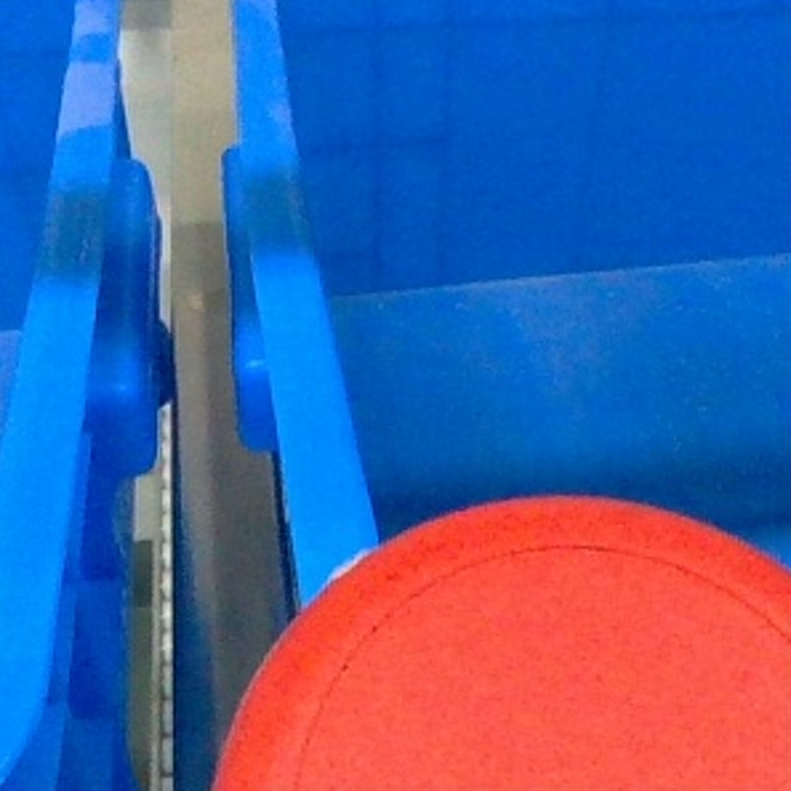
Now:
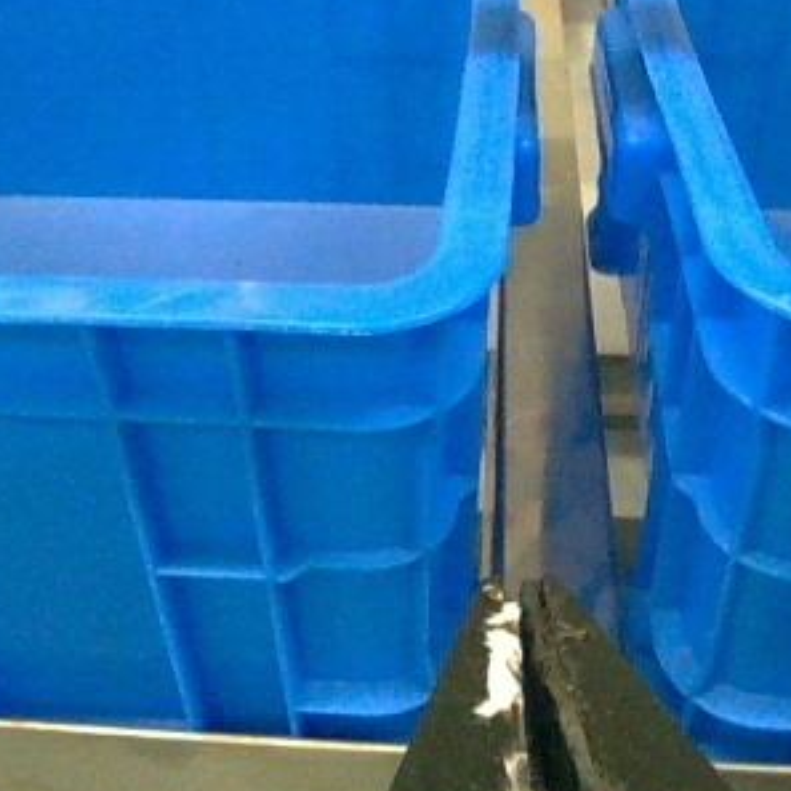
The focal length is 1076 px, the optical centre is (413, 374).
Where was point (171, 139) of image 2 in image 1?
out of view
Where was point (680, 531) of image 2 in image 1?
out of view
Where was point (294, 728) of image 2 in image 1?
out of view
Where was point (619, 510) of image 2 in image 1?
hidden
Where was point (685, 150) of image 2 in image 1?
[291, 439]
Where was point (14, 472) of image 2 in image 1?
out of view
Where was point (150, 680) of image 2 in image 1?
out of view
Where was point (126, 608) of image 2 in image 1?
out of view
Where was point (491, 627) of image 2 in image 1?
on the gripper
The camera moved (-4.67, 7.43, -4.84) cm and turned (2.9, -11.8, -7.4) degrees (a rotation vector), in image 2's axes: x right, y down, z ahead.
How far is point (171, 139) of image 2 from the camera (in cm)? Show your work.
In image 1: out of view, so can't triangulate
Depth by eye ≈ 52.4 cm
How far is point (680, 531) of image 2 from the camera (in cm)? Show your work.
In image 1: out of view, so can't triangulate
Depth by eye ≈ 27.7 cm
